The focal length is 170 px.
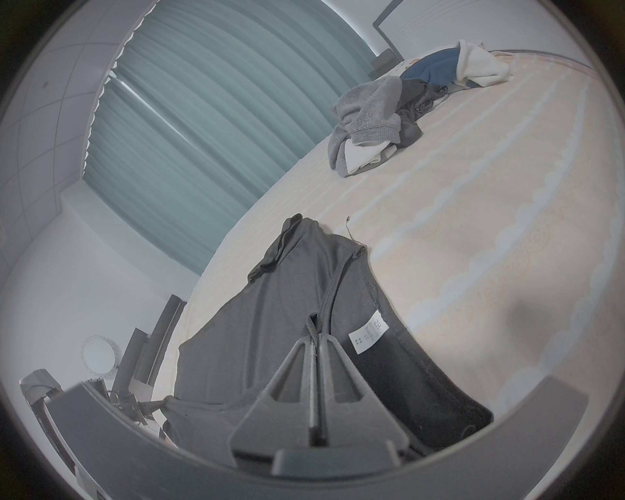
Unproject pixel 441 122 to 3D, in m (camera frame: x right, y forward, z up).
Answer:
(0.232, 0.207, 0.226)

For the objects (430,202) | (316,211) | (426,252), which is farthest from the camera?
(316,211)

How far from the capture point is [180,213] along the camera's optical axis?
5.358 feet

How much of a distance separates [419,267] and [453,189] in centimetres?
9.5

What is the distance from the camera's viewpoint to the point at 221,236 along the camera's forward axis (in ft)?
6.04

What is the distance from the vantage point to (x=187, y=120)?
1.07m

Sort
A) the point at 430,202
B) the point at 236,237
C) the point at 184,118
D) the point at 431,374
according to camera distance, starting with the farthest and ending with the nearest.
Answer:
the point at 184,118 > the point at 236,237 > the point at 430,202 > the point at 431,374

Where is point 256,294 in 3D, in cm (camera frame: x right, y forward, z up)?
(-9.7, 28.0, -7.7)

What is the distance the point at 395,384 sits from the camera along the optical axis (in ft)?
0.27

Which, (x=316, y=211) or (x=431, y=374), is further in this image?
(x=316, y=211)

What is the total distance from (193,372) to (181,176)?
6.172ft

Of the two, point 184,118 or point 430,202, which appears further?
point 184,118

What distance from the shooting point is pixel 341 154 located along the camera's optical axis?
0.33m

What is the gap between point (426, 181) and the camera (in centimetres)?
17.0

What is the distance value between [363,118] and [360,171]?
3.80 inches

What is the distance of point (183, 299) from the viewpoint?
187.4 cm

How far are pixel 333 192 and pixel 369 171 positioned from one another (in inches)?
3.29

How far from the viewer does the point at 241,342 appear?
0.23 m

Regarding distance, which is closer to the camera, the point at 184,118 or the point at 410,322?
the point at 410,322

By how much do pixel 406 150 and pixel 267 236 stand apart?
378 mm

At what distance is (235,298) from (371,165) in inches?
15.03

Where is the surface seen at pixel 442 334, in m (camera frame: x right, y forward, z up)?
(0.084, 0.085, -0.055)

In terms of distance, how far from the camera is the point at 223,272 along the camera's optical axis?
0.60m
